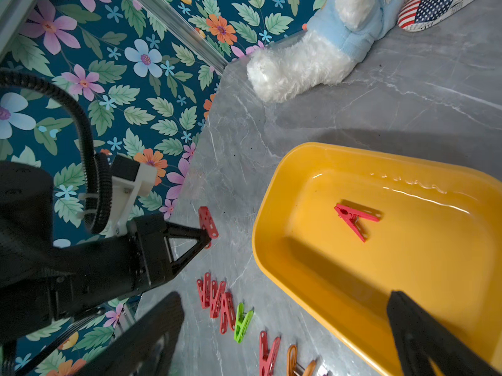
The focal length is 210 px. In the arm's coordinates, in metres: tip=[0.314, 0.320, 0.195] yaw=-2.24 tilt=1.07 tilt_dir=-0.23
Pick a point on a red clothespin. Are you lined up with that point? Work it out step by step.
Red clothespin: at (349, 214)
Where the gripper would land if it went straight down: (385, 298)
Offset right in the picture ≈ -0.022 m
Offset up in the picture ≈ 0.087 m
Picture right, in the arm's axes = (cos(yaw), sin(yaw)) = (cos(-2.24), sin(-2.24)) = (-0.620, -0.784)
Picture up, in the arm's axes = (-sin(yaw), cos(yaw)) = (0.784, -0.620)
Move = offset right × picture right + offset up × picture up = -0.022 × (-0.620, -0.784) + 0.087 × (0.784, -0.620) = (0.082, -0.037) m
Target = tip + move = (0.314, 0.320) + (0.082, -0.037) = (0.396, 0.283) m
Distance to move = √(0.082² + (-0.037)²) = 0.090 m
Lined up (within 0.02 m)? 0.090 ≥ 0.02, so no
